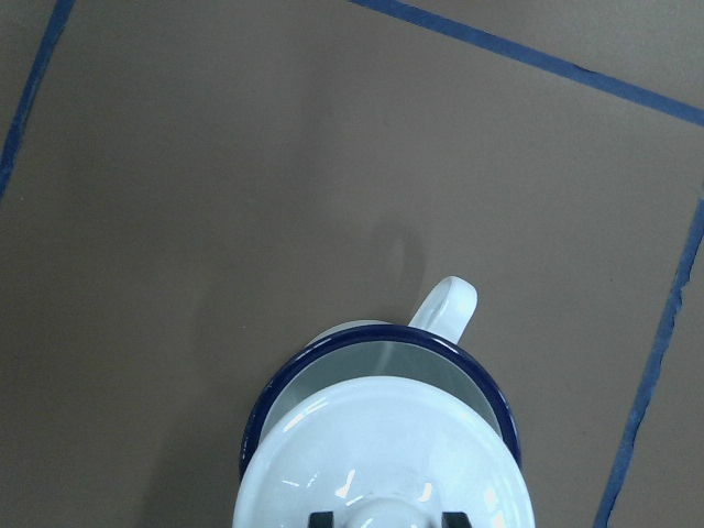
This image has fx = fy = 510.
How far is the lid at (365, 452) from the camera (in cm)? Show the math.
True size: about 8.5 cm
Edge pixels: (256, 452), (508, 452)
Size in the image = 508 - 256 = 252 px
Depth = focal length * true size / size in the image = 510 * 8.5 / 252 = 17.2 cm
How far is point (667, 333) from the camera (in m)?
0.30
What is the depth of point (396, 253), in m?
0.30
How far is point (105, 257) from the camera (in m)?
0.29
